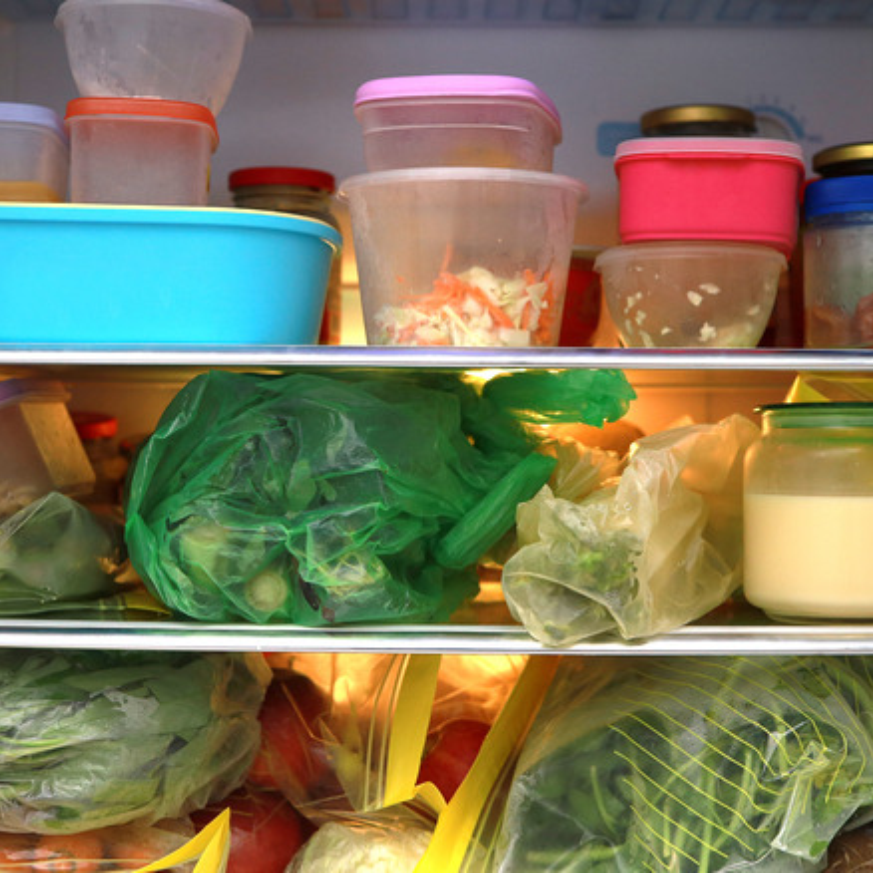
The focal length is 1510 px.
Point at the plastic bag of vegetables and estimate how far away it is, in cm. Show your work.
Pixel: (341, 491)
Endpoints: (126, 535), (624, 407)
Apparent size = √((624 - 126)² + (535 - 407)²) = 514 px
Actual size ≈ 23.3 cm
Depth = focal length · actual size / apparent size = 1510 · 23.3 / 514 = 68.4 cm
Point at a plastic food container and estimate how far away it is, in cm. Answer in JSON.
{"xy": [88, 274], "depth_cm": 67.4}
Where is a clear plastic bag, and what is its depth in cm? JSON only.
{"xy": [60, 730], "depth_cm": 66.5}
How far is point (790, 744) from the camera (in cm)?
65.1
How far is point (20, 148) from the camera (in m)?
0.710
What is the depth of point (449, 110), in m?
0.697
